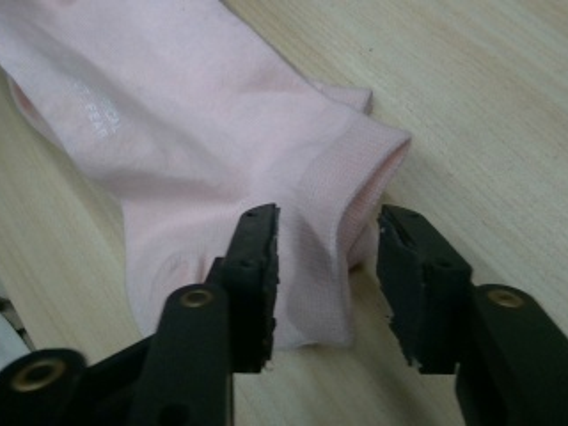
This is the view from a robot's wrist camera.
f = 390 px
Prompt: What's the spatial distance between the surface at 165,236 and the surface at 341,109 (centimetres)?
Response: 6.2

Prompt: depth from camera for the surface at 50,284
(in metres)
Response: 0.145

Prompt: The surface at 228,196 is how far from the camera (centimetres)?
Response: 11.2

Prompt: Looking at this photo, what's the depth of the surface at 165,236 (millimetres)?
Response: 115

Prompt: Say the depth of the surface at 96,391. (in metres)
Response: 0.061

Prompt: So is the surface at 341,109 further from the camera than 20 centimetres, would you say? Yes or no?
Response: No

